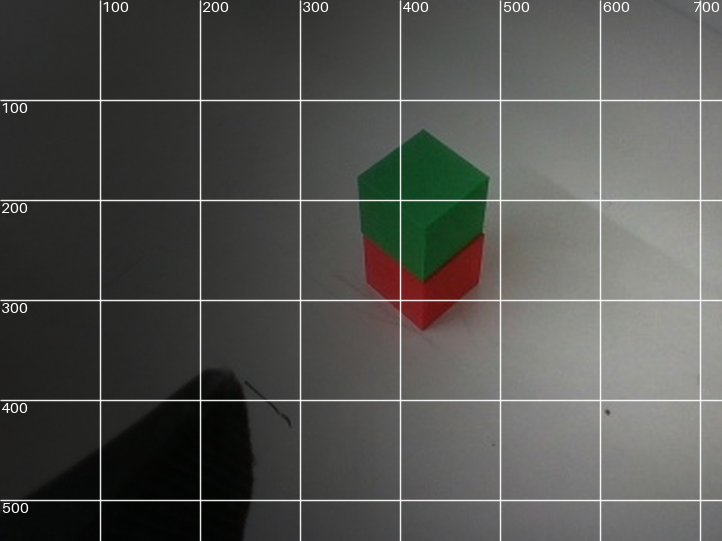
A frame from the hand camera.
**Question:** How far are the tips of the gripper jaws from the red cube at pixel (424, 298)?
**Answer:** Roughly 37cm.

